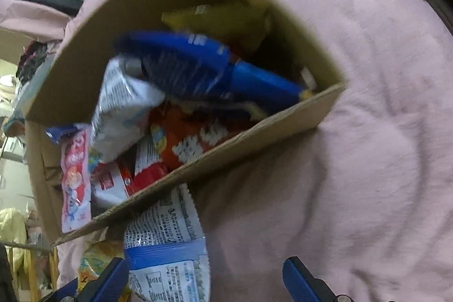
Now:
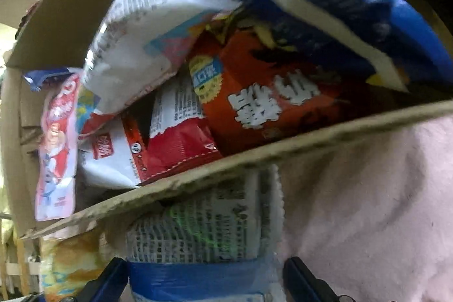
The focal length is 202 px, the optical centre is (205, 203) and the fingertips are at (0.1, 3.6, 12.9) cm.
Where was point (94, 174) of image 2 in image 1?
[103, 199]
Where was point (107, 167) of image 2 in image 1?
[111, 194]
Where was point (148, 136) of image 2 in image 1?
[134, 174]
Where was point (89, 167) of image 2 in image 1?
[99, 195]
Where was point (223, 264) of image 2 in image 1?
[171, 244]
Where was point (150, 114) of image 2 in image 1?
[134, 160]
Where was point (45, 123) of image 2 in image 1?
[64, 165]
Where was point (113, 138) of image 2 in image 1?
[113, 176]
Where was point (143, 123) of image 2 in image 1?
[131, 166]
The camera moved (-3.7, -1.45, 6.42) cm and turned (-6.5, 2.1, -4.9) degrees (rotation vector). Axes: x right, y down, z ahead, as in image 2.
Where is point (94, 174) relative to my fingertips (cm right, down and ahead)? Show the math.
In image 1: (103, 199)
Lens distortion: too large to triangulate
Estimated depth ~ 11.1 cm
Right of the camera ~ -6.9 cm
Down from the camera ~ -1.8 cm
Offset = (right, down, depth) - fingertips = (-6.9, -1.8, 11.1) - (0.1, 3.6, 12.9) = (-7.0, -5.4, -1.8) cm
Would the fingertips close on that exact spot? no
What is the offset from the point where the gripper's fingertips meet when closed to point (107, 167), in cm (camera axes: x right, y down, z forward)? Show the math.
In image 1: (111, 194)
Lens distortion: too large to triangulate
Estimated depth ~ 10.9 cm
Right of the camera ~ -5.8 cm
Down from the camera ~ -2.1 cm
Offset = (right, down, depth) - fingertips = (-5.8, -2.1, 10.9) - (0.1, 3.6, 12.9) = (-5.9, -5.7, -2.0) cm
Would the fingertips close on that exact spot? no
